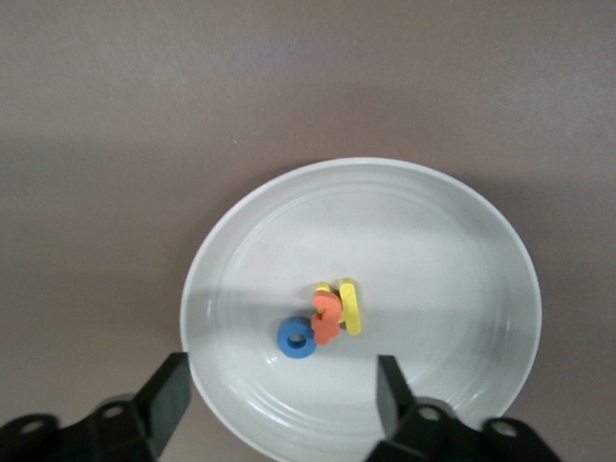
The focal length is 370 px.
To point right at the plate located at (452,242), I need to shift 91 millimetres right and 49 millimetres up.
The range from the camera to the plate located at (452,242) is 208 millimetres.
